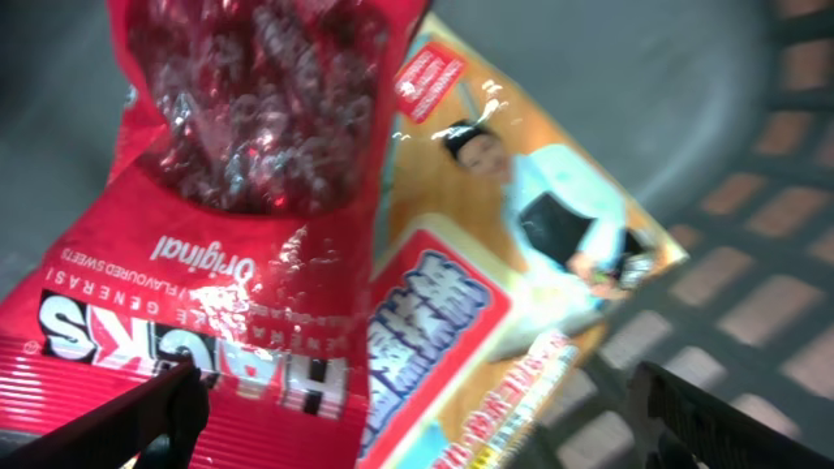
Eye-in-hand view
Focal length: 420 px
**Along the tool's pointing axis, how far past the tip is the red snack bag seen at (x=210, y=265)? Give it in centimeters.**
3.3 cm.

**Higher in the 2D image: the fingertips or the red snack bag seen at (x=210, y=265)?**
The red snack bag seen at (x=210, y=265).

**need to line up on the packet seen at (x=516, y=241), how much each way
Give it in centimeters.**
Right 3.6 cm; up 0.4 cm.

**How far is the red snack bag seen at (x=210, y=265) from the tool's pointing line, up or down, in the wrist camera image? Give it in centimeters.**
Up 1.2 cm.

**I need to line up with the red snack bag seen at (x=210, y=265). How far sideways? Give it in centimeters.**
Left 5.8 cm.

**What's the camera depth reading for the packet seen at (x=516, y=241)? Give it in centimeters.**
15.0 cm.

